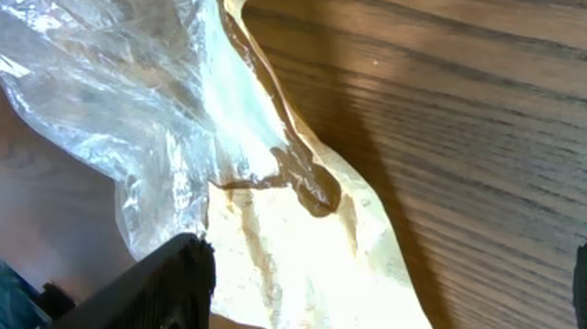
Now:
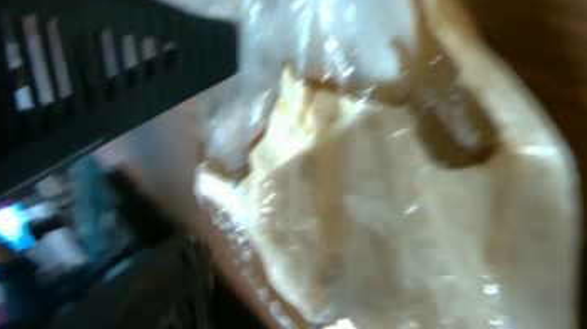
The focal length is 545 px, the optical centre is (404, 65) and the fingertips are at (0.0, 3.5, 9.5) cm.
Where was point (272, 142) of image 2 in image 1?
[215, 226]
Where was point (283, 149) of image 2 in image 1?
[223, 229]
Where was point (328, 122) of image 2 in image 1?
[246, 206]
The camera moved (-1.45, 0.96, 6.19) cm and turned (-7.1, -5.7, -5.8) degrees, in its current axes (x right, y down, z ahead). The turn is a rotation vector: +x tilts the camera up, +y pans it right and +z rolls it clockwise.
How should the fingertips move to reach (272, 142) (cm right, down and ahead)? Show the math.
Match in image 1: (215, 226)
Lens distortion: small
With the camera's turn undone = (215, 226) rotated by (7.1, 5.7, 5.8) degrees = (267, 135)
Parallax in y = 135 - 142 = -7 px, too small to triangulate
Depth ~ 13.9 cm
Right of the camera = (x - centre x) * depth / focal length = (272 - 404) * 13.9 / 545 = -3.4 cm
Down from the camera = (y - centre y) * depth / focal length = (142 - 65) * 13.9 / 545 = 2.0 cm
Offset = (right, down, depth) - fingertips = (-3.4, 2.0, 13.9) - (0.0, 3.5, 9.5) = (-3.4, -1.5, 4.4) cm
Between the fingers? no
